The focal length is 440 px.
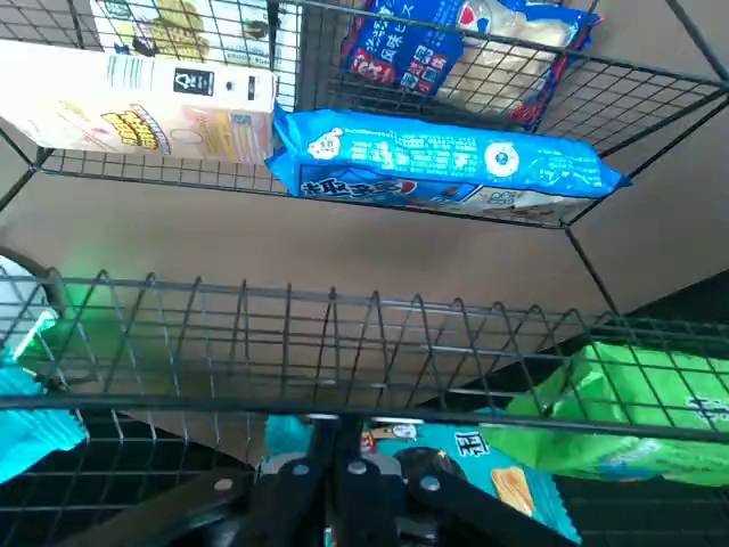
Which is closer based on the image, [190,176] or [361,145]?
[361,145]

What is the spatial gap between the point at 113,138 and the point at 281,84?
0.15m

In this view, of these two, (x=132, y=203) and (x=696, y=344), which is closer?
(x=696, y=344)

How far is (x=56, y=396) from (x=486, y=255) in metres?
0.55

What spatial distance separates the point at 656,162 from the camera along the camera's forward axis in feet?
1.69

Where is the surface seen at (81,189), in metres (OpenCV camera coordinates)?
(-0.318, -0.096, 0.490)

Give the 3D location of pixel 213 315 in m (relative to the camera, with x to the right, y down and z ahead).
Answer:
(-0.220, 0.057, 0.635)

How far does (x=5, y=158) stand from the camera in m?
0.46

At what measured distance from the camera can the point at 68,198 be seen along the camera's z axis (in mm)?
497

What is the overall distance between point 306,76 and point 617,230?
443 mm

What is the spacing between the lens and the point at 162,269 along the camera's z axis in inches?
22.76

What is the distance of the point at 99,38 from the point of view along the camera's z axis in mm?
374

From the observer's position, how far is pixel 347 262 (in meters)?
0.59

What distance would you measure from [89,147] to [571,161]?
1.024ft

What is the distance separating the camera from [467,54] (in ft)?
1.19

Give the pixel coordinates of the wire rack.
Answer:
[229, 309]

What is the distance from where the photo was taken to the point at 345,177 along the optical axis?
276 millimetres

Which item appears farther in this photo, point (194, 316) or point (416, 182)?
point (194, 316)
